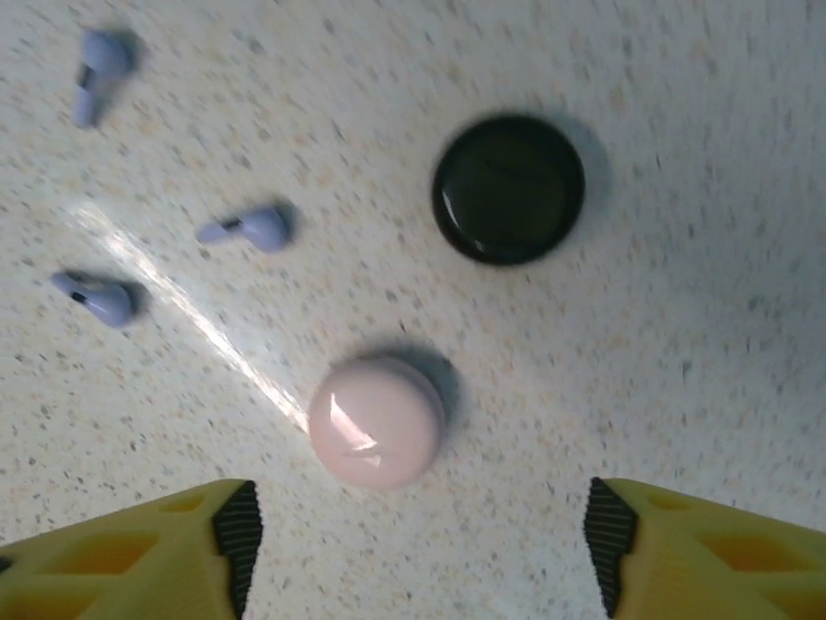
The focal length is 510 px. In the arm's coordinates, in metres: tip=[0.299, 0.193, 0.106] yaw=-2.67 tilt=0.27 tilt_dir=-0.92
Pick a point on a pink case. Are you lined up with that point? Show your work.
Pink case: at (378, 423)
Going straight down, the gripper lands at: (433, 358)
Gap right in the image ≈ -0.018 m
Gap up in the image ≈ -0.018 m
Image right, in the arm's axes = (cos(yaw), sin(yaw)) = (cos(-2.67), sin(-2.67)) = (-0.891, -0.454)
Image up, in the arm's axes = (-sin(yaw), cos(yaw)) = (0.454, -0.891)
Move = gap right × image right + gap up × image up = -0.018 × (-0.891, -0.454) + (-0.018) × (0.454, -0.891) = (0.008, 0.024) m
New position = tip + move = (0.299, 0.193) + (0.008, 0.024) = (0.307, 0.217) m
Distance to move = √(0.008² + 0.024²) = 0.025 m
Lined up (within 0.02 m)? 0.025 ≥ 0.02, so no
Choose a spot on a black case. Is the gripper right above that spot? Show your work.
Black case: at (507, 189)
Going straight down, the gripper lands at: (433, 358)
Gap right in the image ≈ 0.024 m
Gap up in the image ≈ 0.060 m
Image right, in the arm's axes = (cos(yaw), sin(yaw)) = (cos(-2.67), sin(-2.67)) = (-0.891, -0.454)
Image up, in the arm's axes = (-sin(yaw), cos(yaw)) = (0.454, -0.891)
Move = gap right × image right + gap up × image up = 0.024 × (-0.891, -0.454) + 0.060 × (0.454, -0.891) = (0.006, -0.064) m
New position = tip + move = (0.299, 0.193) + (0.006, -0.064) = (0.305, 0.129) m
Distance to move = √(0.006² + (-0.064)²) = 0.064 m
Lined up (within 0.02 m)? 0.064 ≥ 0.02, so no
